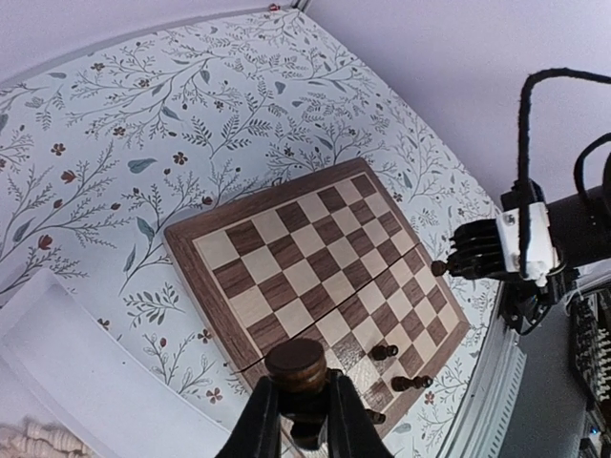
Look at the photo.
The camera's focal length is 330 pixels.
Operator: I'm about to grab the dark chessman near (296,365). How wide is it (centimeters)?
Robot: 1.6 centimeters
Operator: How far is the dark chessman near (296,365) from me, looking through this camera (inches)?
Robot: 3.2 inches
